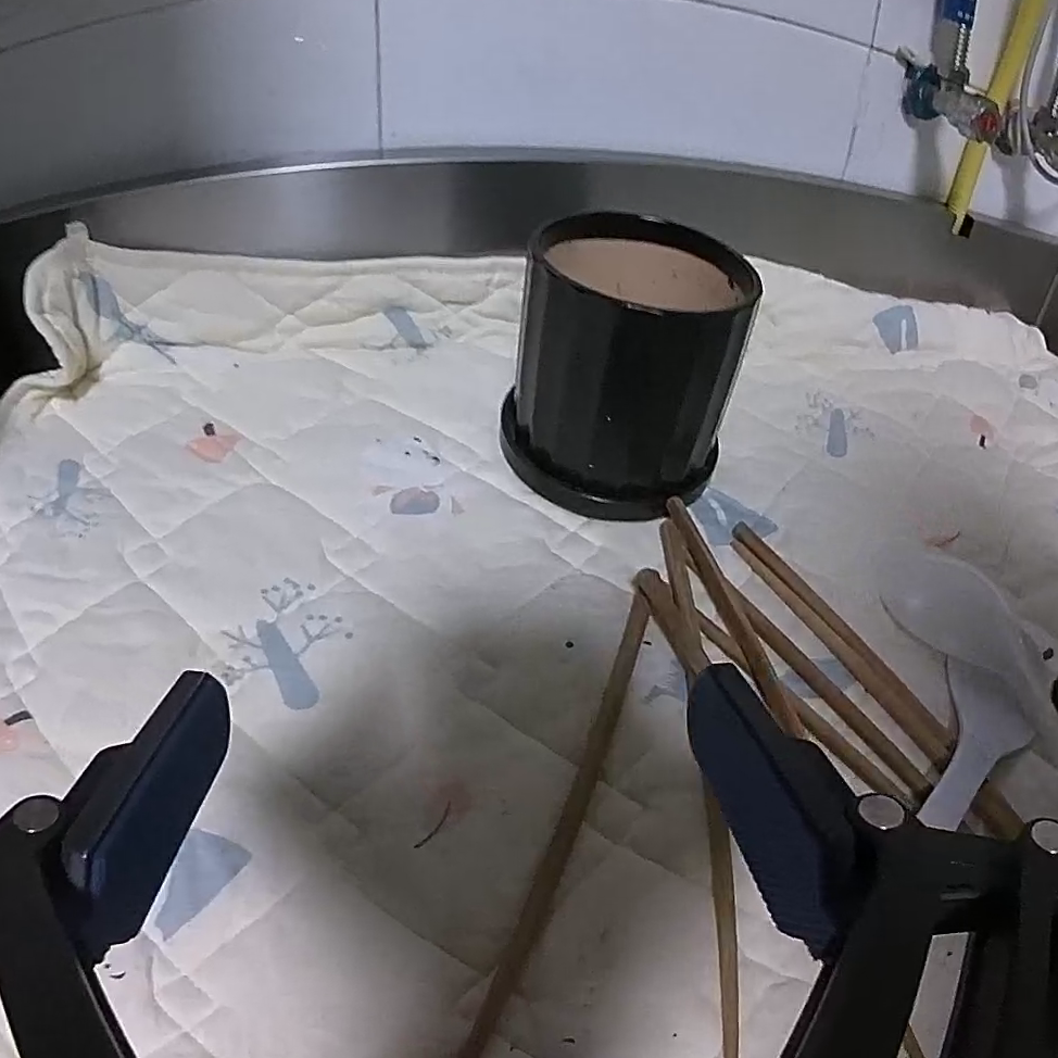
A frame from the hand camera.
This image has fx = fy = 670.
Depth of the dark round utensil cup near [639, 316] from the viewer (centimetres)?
The depth is 23.6 centimetres.
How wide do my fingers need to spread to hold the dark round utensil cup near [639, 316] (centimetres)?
Looks like 9.4 centimetres.
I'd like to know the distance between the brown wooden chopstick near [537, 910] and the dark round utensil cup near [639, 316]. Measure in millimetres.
210 millimetres
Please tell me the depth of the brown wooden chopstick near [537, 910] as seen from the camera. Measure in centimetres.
The camera is 18.4 centimetres from the brown wooden chopstick near [537, 910].
